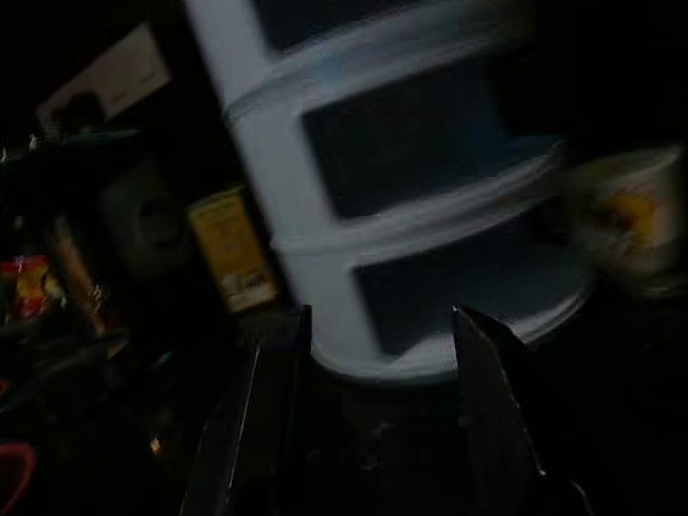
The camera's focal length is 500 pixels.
### Say the depth of the spot at pixel 121,94.
A. 0.169 m
B. 0.735 m
C. 0.352 m
B

### Check if the spot at pixel 244,115 is closer to camera than the spot at pixel 286,56.
A. No
B. Yes
A

### What's the z-distance of the spot at pixel 420,228 from the camera?
A. 0.309 m
B. 0.093 m
C. 0.169 m
D. 0.562 m
A

